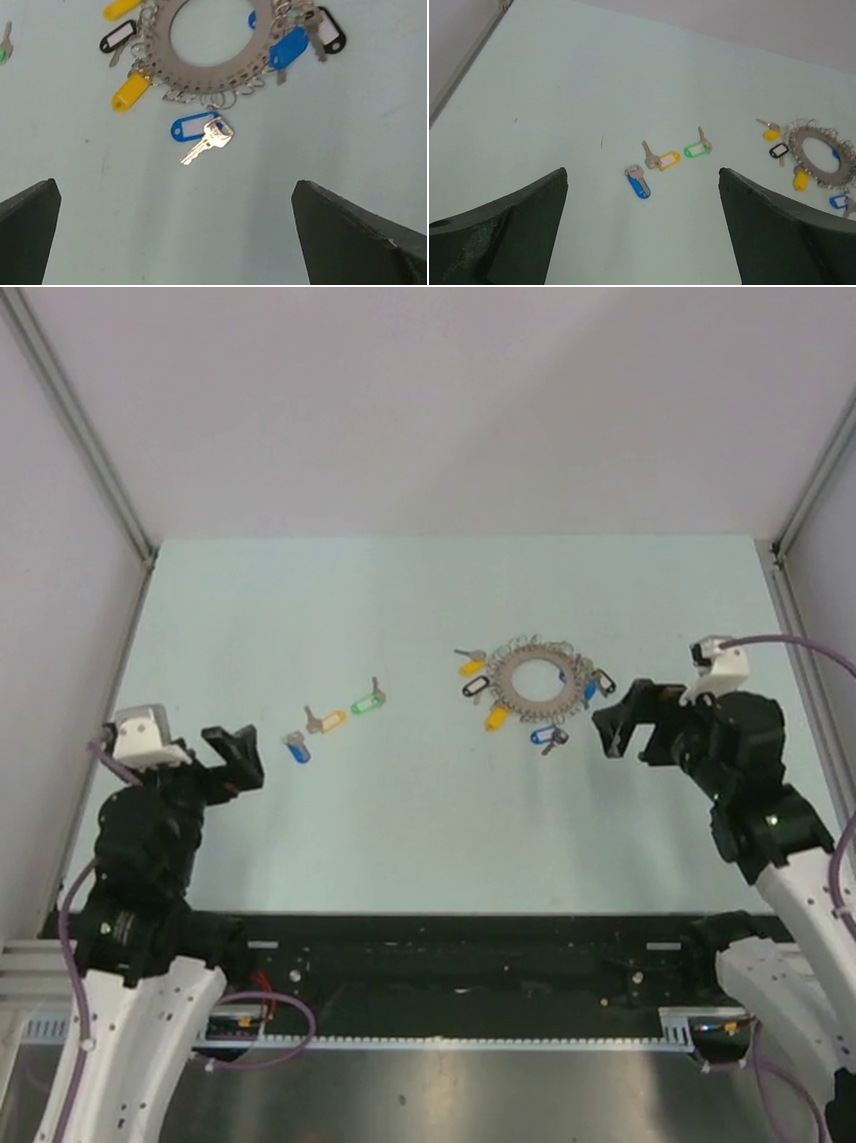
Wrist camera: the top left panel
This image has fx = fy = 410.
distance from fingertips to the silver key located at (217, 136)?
8.4 inches.
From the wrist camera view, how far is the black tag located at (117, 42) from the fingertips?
12.2 inches.
